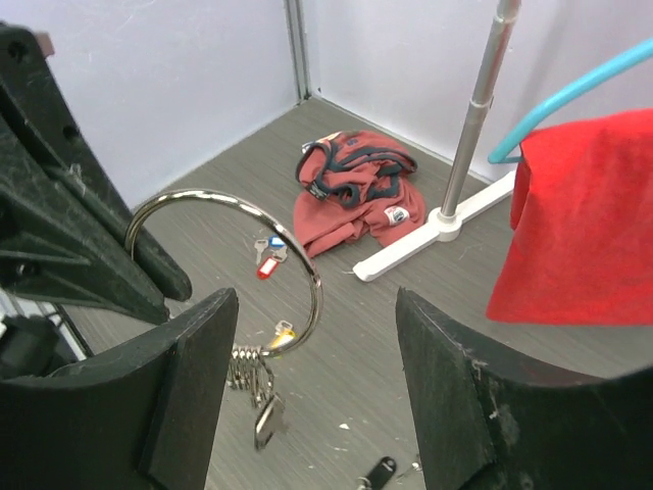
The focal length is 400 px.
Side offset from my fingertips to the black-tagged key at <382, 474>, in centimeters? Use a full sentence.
Measured sideways from the fingers, the position of the black-tagged key at <382, 474> is 7.5 cm right.

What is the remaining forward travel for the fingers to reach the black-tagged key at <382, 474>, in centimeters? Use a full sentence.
The along-axis distance from the fingertips to the black-tagged key at <382, 474> works out to 1.7 cm.

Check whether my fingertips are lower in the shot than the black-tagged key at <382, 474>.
No.

